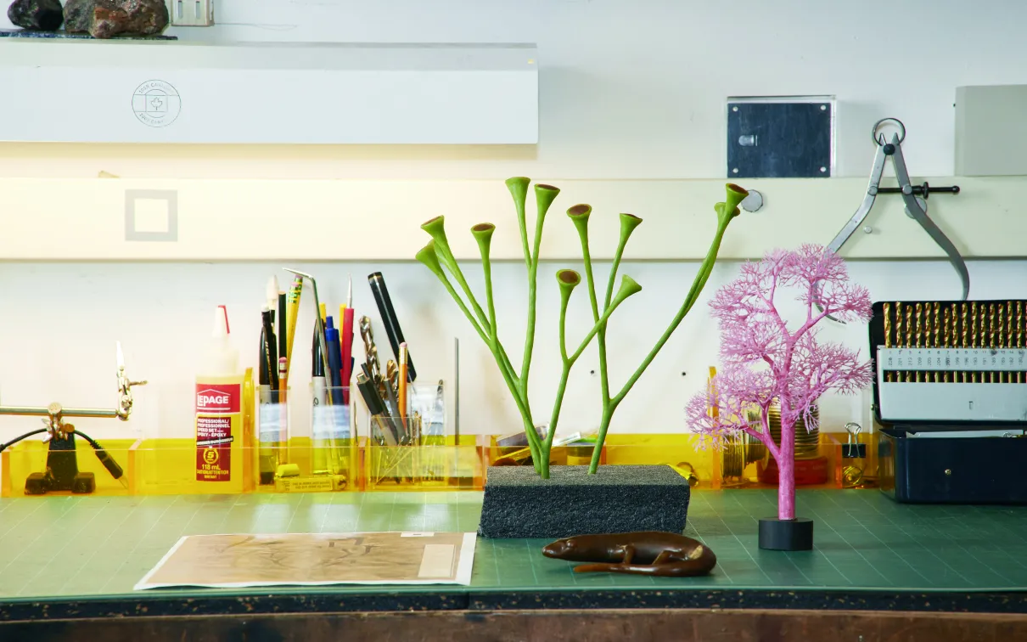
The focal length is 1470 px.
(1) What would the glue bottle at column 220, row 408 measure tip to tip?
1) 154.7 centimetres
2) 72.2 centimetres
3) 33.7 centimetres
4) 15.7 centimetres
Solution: 4
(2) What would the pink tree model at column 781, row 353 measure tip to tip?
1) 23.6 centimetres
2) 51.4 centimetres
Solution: 1
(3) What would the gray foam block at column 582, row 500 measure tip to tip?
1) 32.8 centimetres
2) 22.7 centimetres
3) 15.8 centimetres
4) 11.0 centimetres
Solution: 3
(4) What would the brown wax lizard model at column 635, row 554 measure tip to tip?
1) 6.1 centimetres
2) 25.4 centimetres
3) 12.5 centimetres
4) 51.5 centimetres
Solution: 3
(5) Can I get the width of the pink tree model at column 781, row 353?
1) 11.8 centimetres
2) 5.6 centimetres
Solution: 1
